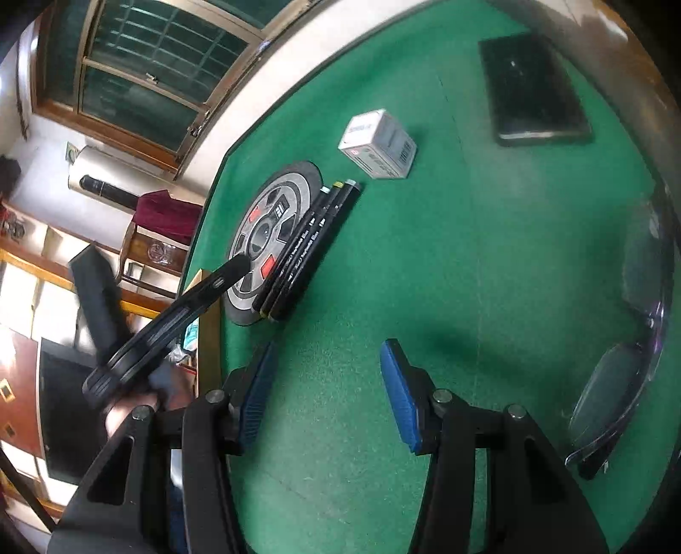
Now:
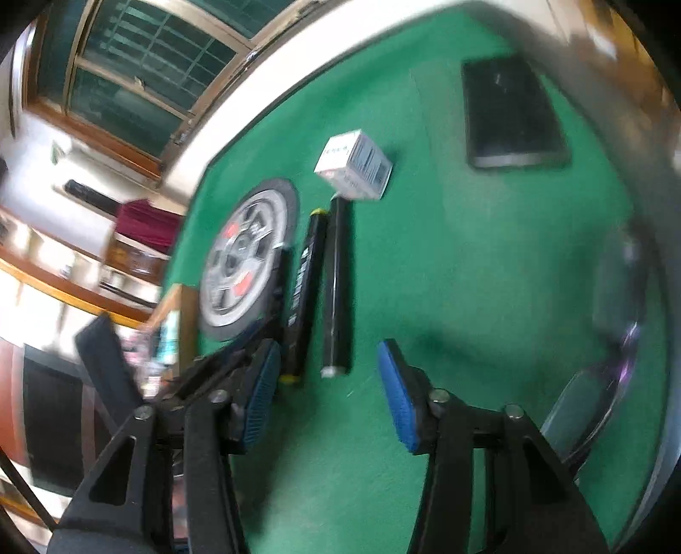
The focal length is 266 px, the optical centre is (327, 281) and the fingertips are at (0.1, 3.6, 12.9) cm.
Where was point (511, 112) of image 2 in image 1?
[533, 88]
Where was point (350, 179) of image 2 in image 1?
[376, 157]
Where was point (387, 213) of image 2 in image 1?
[412, 192]
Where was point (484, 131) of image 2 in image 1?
[508, 106]
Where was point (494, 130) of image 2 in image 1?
[517, 106]
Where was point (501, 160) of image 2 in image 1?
[525, 135]
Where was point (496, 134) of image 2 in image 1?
[520, 109]
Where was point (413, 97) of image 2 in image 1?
[434, 76]
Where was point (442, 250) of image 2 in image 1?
[468, 228]
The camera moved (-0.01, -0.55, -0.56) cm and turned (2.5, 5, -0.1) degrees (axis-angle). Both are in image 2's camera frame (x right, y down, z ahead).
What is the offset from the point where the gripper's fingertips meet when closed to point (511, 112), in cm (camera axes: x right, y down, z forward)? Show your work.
Match in image 1: (533, 88)
Lens distortion: too large to triangulate
Depth by eye ≈ 11.7 cm
Right of the camera ≈ 12.3 cm
Down from the camera ≈ -11.3 cm
Offset = (right, down, depth) - fingertips = (12.3, -11.3, 11.7) - (0.1, 3.6, 12.9) = (12.2, -14.9, -1.2) cm
If I closed now, would that point be between the fingertips? no
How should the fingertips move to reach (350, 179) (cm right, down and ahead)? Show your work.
Match in image 1: (376, 157)
Lens distortion: small
Without the rotation = (376, 157) rotated by (-2.5, -5, 0.1) degrees = (352, 172)
Shift in y = 172 - 179 = -7 px, too small to triangulate
Depth by eye ≈ 16.9 cm
Right of the camera ≈ 1.6 cm
Down from the camera ≈ -6.8 cm
Offset = (right, down, depth) - fingertips = (1.6, -6.8, 16.9) - (0.1, 3.6, 12.9) = (1.5, -10.4, 4.0) cm
If I closed now, would that point be between the fingertips? no
